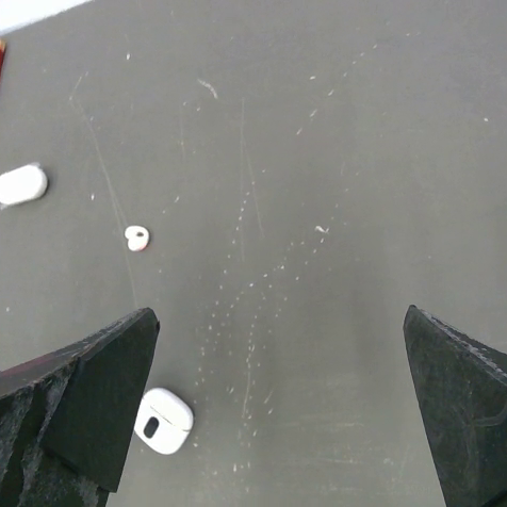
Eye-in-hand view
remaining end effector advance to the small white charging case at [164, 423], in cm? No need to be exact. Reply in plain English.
In the gripper's forward direction, the gap from the tips to the small white charging case at [164, 423] measures 4 centimetres.
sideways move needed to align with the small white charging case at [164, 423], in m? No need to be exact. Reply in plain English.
The TCP must translate sideways to align with the small white charging case at [164, 423], by 0.10 metres to the left.
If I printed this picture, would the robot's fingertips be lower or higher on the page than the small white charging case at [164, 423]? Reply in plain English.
In the picture, the robot's fingertips appear higher than the small white charging case at [164, 423].
